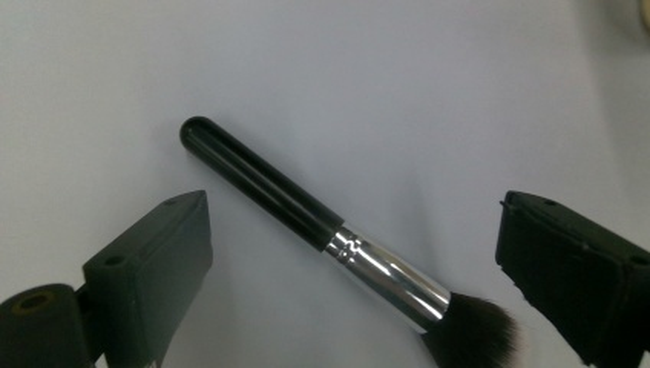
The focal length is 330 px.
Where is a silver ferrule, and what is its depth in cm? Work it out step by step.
Position in the image: (416, 296)
Edges: (330, 243), (442, 316)
Apparent size = √((442 − 330)² + (316 − 243)²) = 134 px
True size ≈ 5.1 cm
Distance = focal length × true size / apparent size = 330 × 5.1 / 134 = 12.6 cm
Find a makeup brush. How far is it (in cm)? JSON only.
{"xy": [466, 327], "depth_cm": 12.4}
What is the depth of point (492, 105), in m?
0.15
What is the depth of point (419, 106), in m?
0.15
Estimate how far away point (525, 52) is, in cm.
15.0
